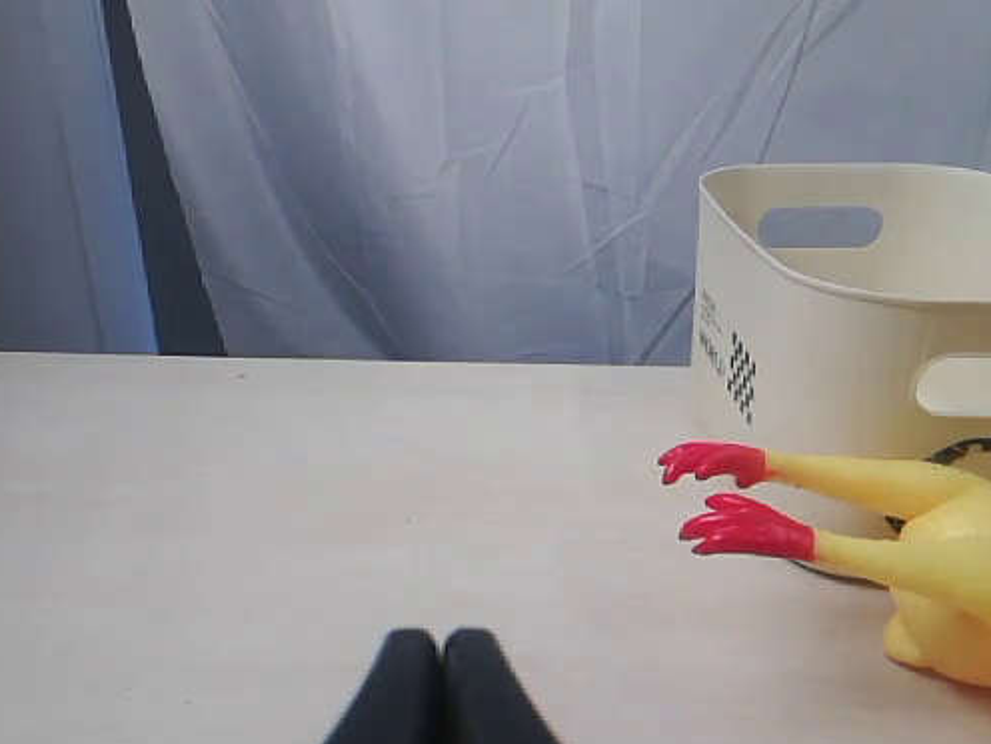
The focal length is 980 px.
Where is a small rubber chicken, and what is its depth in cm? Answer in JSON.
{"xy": [976, 571], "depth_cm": 35.3}
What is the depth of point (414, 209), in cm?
84.2
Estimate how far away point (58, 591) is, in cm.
46.4
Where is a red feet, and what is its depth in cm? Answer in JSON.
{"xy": [740, 525], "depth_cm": 35.4}
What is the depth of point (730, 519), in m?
0.357
